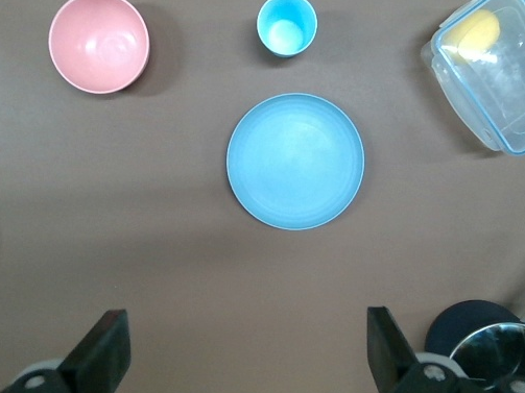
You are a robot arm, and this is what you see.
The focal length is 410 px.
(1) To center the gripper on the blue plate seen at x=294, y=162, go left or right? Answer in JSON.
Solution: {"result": "right"}
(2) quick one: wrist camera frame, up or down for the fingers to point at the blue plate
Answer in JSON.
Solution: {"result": "up"}
